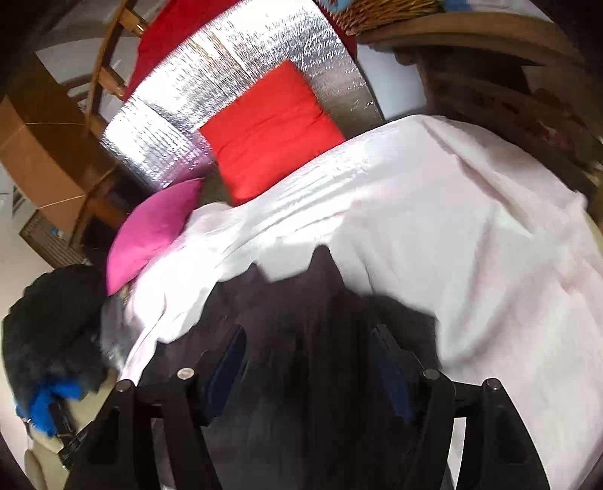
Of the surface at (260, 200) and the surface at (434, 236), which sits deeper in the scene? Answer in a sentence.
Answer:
Of the two, the surface at (260, 200) and the surface at (434, 236), the farther is the surface at (260, 200).
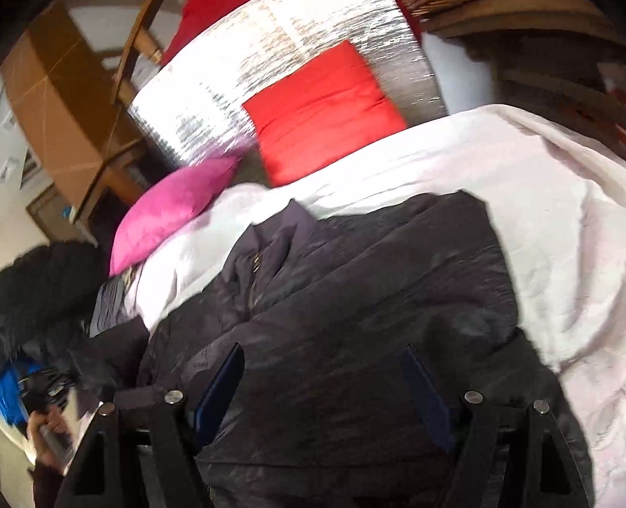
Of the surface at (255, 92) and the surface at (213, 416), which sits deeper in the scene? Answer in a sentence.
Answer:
Of the two, the surface at (255, 92) and the surface at (213, 416), the farther is the surface at (255, 92).
